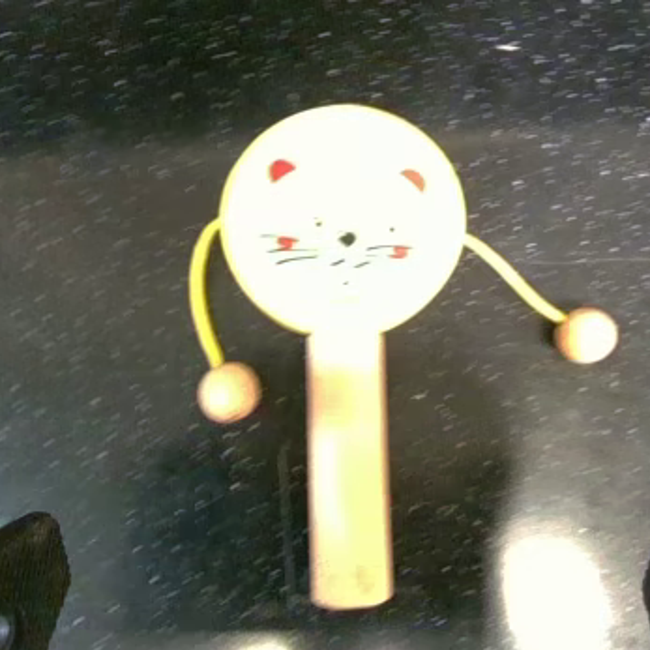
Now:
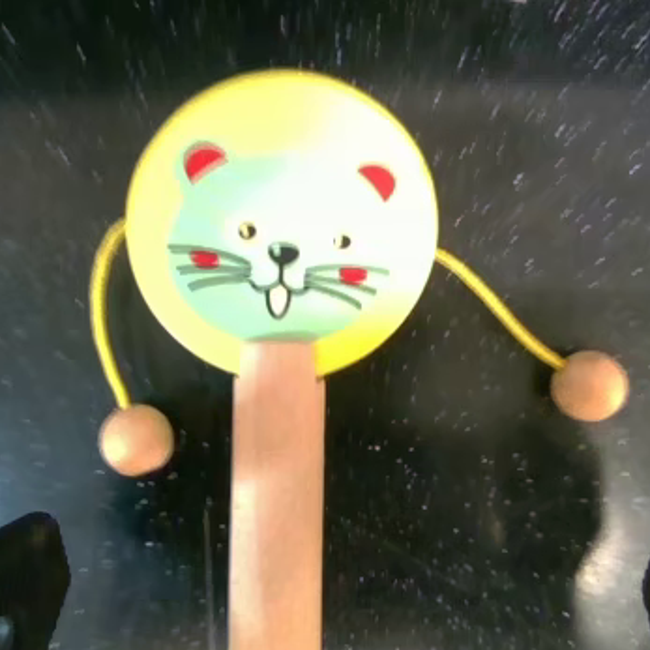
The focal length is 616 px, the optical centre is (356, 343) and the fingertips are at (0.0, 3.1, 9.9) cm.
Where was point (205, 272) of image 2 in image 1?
[287, 254]
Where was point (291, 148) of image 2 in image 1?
[347, 160]
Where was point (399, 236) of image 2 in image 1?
[435, 223]
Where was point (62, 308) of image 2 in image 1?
[164, 292]
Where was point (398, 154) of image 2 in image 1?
[431, 162]
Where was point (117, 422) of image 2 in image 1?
[211, 379]
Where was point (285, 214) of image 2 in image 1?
[346, 208]
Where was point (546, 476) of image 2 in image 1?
[556, 414]
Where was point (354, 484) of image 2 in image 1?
[402, 429]
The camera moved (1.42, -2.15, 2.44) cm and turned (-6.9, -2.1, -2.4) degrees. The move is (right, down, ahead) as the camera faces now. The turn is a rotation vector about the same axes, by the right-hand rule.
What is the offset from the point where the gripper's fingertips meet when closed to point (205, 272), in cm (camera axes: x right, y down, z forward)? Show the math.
In image 1: (287, 254)
Lens distortion: small
With the camera's turn undone = (287, 254) rotated by (6.9, 2.1, 2.4) degrees = (314, 175)
Parallax in x = 314 - 205 = 109 px
Pixels from centre = 314 - 356 = -42 px
Depth = (focal length * move right - pixels from centre * move ahead) / parallax = (616 * 1.42 - (-42) * 2.44) / 109 = (874.72 - (-102.48)) / 109 = 977.2 / 109 = 9.0 cm
Right of the camera = (x - centre x) * depth / focal length = (205 - 356) * 9.0 / 616 = -2.2 cm
Down from the camera = (y - centre y) * depth / focal length = (272 - 343) * 9.0 / 616 = -1.0 cm
Offset = (right, down, depth) - fingertips = (-2.2, -1.0, 9.0) - (0.0, 3.1, 9.9) = (-2.2, -4.1, -0.9) cm
Between the fingers? no
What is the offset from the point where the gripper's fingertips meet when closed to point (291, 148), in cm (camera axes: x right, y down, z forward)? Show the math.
In image 1: (347, 160)
Lens distortion: small
With the camera's turn undone = (347, 160) rotated by (6.9, 2.1, 2.4) degrees = (379, 76)
Parallax in x = 379 - 291 = 88 px
Pixels from centre = 379 - 356 = 23 px
Depth = (focal length * move right - pixels from centre * move ahead) / parallax = (616 * 1.42 - 23 * 2.44) / 88 = (874.72 - 56.12) / 88 = 818.6 / 88 = 9.3 cm
Right of the camera = (x - centre x) * depth / focal length = (291 - 356) * 9.3 / 616 = -1.0 cm
Down from the camera = (y - centre y) * depth / focal length = (148 - 343) * 9.3 / 616 = -2.9 cm
Offset = (right, down, depth) - fingertips = (-1.0, -2.9, 9.3) - (0.0, 3.1, 9.9) = (-1.0, -6.0, -0.6) cm
Between the fingers? no
